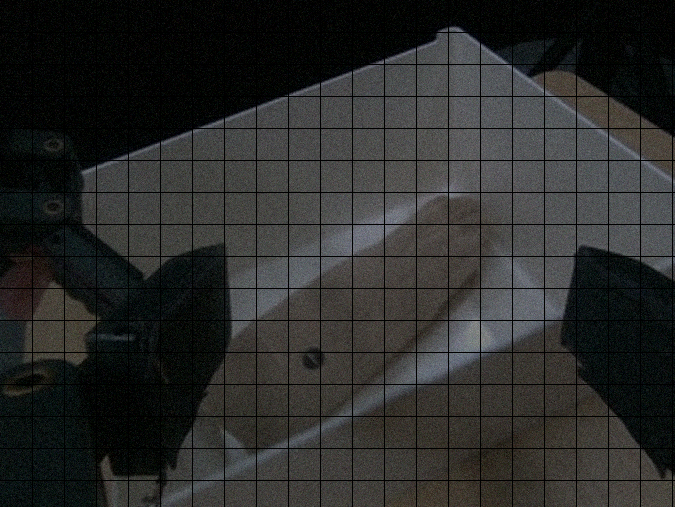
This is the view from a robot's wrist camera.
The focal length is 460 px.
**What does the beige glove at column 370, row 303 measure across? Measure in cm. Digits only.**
8.0

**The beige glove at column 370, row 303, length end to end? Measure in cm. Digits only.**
23.4

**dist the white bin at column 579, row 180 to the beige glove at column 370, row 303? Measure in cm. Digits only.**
15.1

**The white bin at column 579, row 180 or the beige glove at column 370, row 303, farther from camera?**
beige glove

